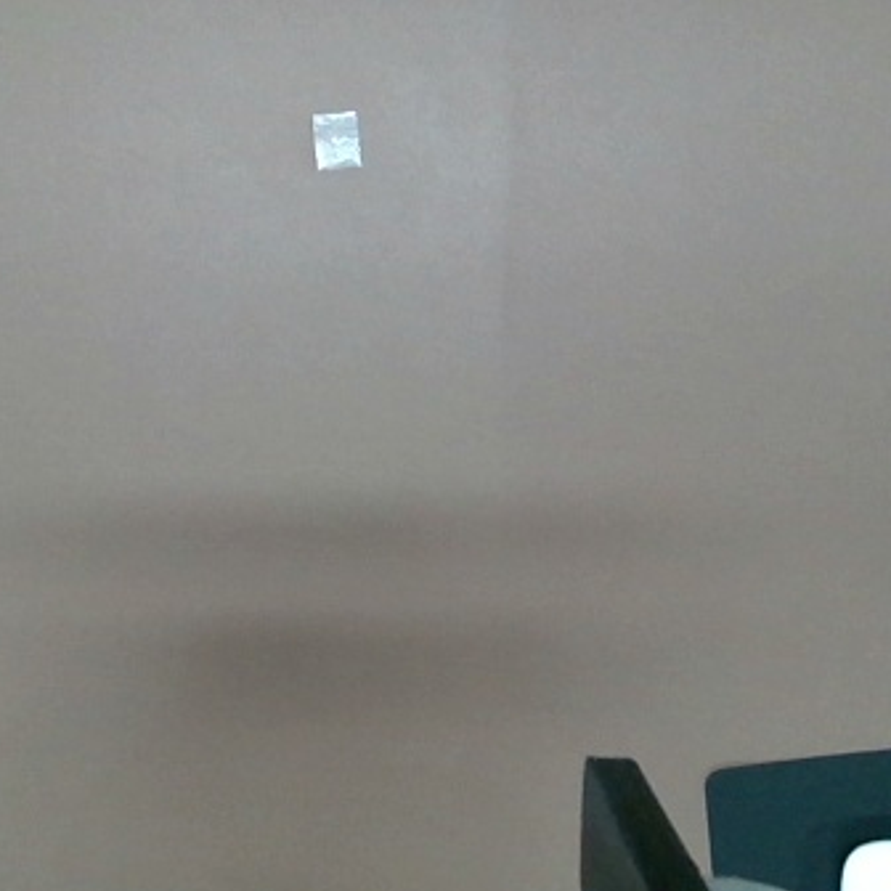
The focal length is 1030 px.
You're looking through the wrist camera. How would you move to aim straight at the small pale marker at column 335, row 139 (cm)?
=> 0.3cm right and 16.2cm up
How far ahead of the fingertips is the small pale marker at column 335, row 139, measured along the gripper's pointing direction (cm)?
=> About 40.1cm
